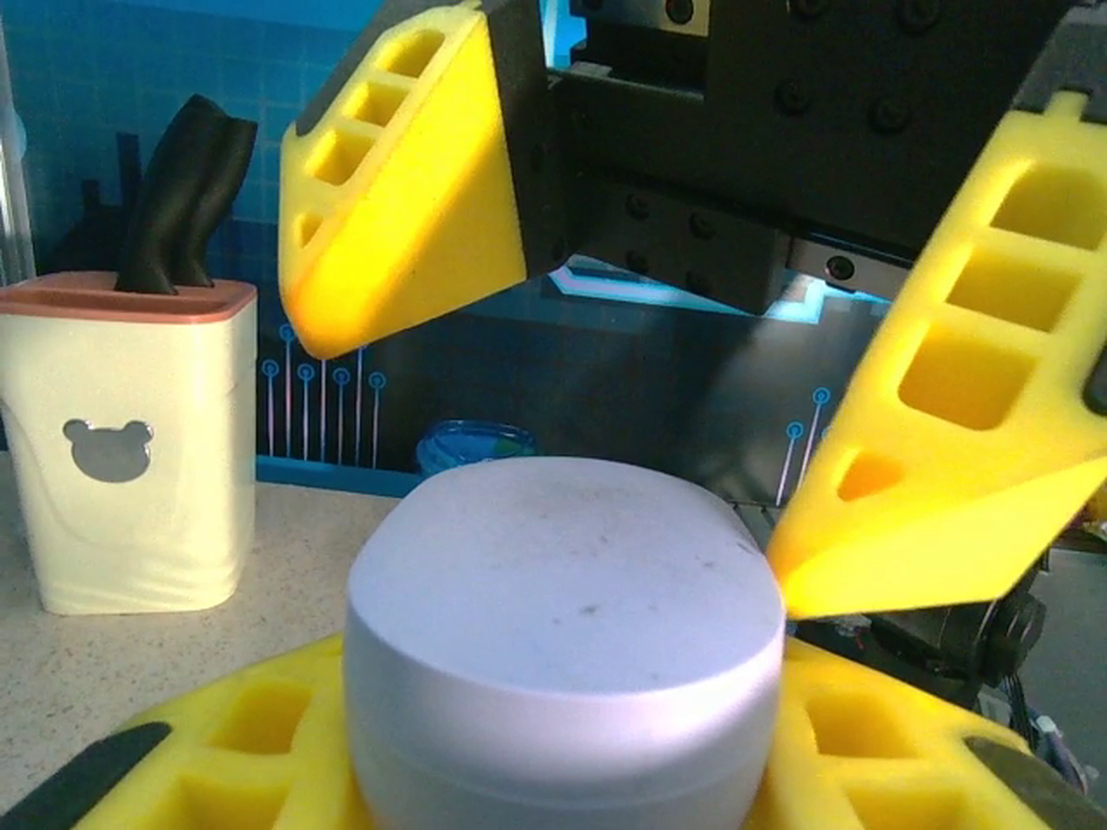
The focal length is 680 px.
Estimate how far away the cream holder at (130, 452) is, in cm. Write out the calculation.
True span ~ 20.4 cm
Edge pixels: (127, 294), (127, 611)
Span in pixels = 611 - 294 = 317 px
Depth = focal length * true span / span in pixels = 680 * 20.4 / 317 = 43.8 cm
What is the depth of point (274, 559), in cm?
51.6
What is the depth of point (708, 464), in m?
0.692
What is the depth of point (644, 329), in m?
0.652
